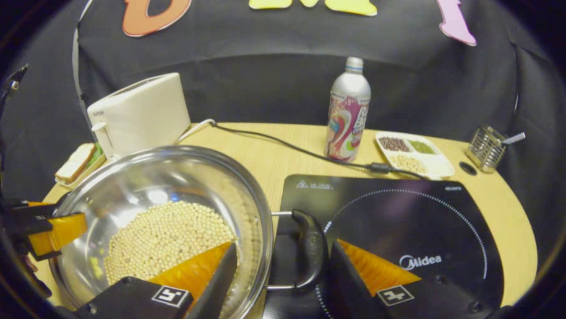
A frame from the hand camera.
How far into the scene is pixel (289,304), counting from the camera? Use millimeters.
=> I'd say 114 mm.
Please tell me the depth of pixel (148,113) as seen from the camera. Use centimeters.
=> About 29.6 cm from the camera.
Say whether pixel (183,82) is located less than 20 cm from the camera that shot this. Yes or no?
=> No.
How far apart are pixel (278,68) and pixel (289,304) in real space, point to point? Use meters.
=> They're about 0.571 m apart.
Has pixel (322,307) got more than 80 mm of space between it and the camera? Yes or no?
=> Yes.
